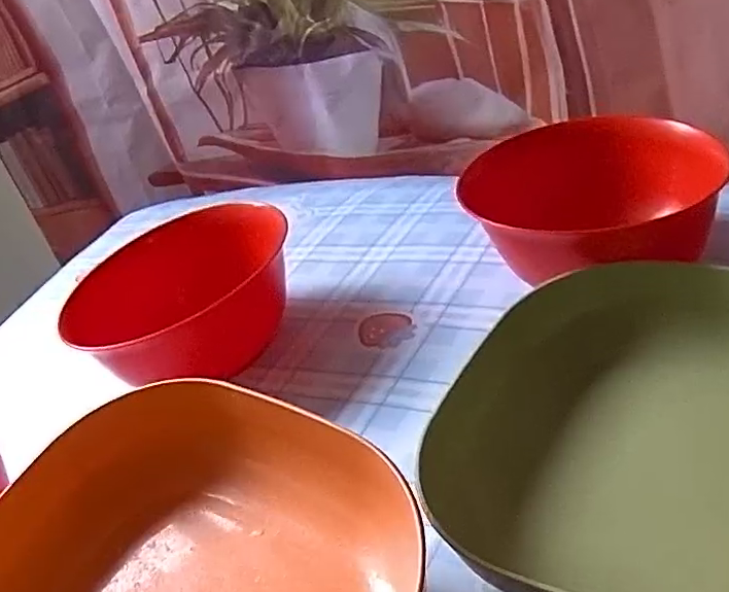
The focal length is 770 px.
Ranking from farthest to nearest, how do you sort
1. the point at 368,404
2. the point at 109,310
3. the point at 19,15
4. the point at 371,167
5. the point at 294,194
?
the point at 19,15
the point at 371,167
the point at 294,194
the point at 109,310
the point at 368,404

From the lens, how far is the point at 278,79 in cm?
63.1

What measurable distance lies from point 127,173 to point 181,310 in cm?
47.8

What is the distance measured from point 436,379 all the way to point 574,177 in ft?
0.441

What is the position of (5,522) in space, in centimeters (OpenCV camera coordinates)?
(-10.3, 6.0, 19.6)

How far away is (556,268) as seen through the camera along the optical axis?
0.304 meters

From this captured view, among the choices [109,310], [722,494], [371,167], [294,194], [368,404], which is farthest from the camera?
[371,167]

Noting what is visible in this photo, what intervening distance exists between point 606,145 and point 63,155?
0.693 meters

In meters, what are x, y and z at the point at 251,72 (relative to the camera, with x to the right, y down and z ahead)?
(-0.095, -0.196, 0.643)

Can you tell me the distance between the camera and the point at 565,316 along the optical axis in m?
0.283

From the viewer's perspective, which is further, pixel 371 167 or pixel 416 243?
pixel 371 167

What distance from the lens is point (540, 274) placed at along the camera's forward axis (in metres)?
0.313

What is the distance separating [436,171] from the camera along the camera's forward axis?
61.1 cm

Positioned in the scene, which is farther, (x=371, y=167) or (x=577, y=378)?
(x=371, y=167)

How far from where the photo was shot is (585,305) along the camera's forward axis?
0.935 ft

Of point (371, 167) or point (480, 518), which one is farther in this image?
point (371, 167)

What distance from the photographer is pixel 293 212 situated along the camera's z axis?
1.659 ft

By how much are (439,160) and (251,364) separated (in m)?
0.300

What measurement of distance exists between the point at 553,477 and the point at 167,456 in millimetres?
126

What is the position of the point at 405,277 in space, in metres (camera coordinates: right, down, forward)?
(0.020, -0.009, 0.388)

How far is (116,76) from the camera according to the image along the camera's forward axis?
0.744 meters

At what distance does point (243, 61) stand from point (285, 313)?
333 millimetres

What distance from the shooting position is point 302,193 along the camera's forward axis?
53.3 cm
